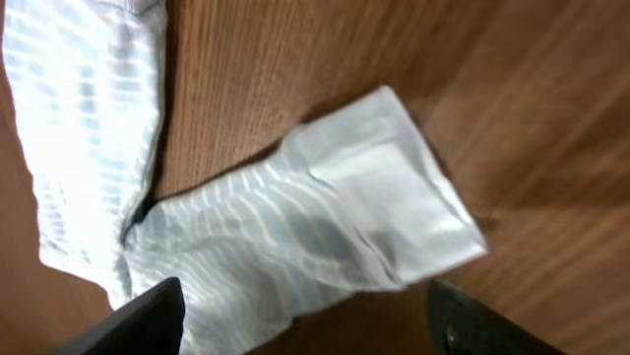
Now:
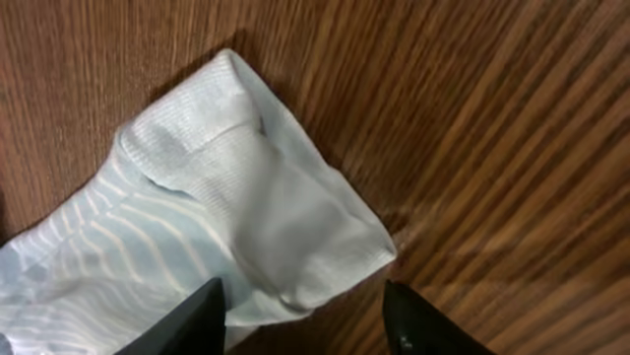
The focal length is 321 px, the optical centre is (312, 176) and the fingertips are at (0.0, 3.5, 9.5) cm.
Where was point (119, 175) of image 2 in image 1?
[285, 163]
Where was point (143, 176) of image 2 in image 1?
[304, 166]
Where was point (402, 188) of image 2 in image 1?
[500, 195]
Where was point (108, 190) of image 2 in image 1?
[267, 174]
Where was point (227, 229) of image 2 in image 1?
[355, 211]
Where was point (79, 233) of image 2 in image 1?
[225, 202]
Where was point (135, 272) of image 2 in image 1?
[269, 237]
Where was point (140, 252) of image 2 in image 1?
[274, 223]
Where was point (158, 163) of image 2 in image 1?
[320, 159]
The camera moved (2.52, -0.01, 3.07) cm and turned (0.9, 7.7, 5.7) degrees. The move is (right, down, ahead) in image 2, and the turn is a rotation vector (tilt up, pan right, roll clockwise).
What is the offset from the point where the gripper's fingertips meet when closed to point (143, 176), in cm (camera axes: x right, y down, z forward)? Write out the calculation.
Match in image 1: (304, 166)
Lens distortion: small
Corrected for the turn = (304, 166) rotated by (-0.9, -7.7, -5.7) degrees = (260, 174)
Parallax in x = 260 - 143 = 117 px
Pixels from centre = 260 - 312 = -52 px
Depth = (focal length * move right - pixels from centre * move ahead) / parallax = (321 * 2.52 - (-52) * 3.07) / 117 = (808.92 - (-159.64)) / 117 = 968.56 / 117 = 8.3 cm
Right of the camera = (x - centre x) * depth / focal length = (143 - 312) * 8.3 / 321 = -4.4 cm
Down from the camera = (y - centre y) * depth / focal length = (176 - 176) * 8.3 / 321 = 0.0 cm
Offset = (right, down, depth) - fingertips = (-4.4, 0.0, 8.3) - (0.0, 3.5, 9.5) = (-4.4, -3.5, -1.2) cm
If I closed now, would that point be between the fingertips? no
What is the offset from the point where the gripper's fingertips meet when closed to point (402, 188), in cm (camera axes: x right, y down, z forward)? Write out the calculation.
Match in image 1: (500, 195)
Lens distortion: small
Corrected for the turn = (500, 195) rotated by (-0.9, -7.7, -5.7) degrees = (447, 183)
Parallax in x = 447 - 402 = 45 px
Pixels from centre = 447 - 312 = 135 px
Depth = (focal length * move right - pixels from centre * move ahead) / parallax = (321 * 2.52 - 135 * 3.07) / 45 = (808.92 - 414.45) / 45 = 394.47 / 45 = 8.8 cm
Right of the camera = (x - centre x) * depth / focal length = (402 - 312) * 8.8 / 321 = 2.5 cm
Down from the camera = (y - centre y) * depth / focal length = (188 - 176) * 8.8 / 321 = 0.3 cm
Offset = (right, down, depth) - fingertips = (2.5, 0.3, 8.8) - (0.0, 3.5, 9.5) = (2.5, -3.2, -0.7) cm
If I closed now, would that point be between the fingertips? no
